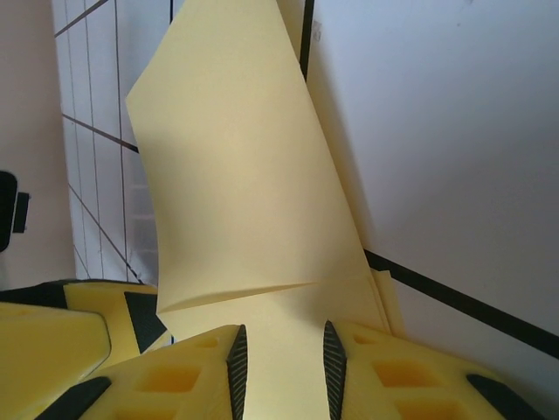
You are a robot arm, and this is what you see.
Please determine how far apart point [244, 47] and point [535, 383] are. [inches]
Close to 4.6 in.
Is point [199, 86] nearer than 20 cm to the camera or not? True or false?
true
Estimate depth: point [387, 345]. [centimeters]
It's roughly 7.9 cm from the lens.
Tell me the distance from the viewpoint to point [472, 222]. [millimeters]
It's 69 mm away.
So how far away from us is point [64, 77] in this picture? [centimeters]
About 43.8 cm from the camera.
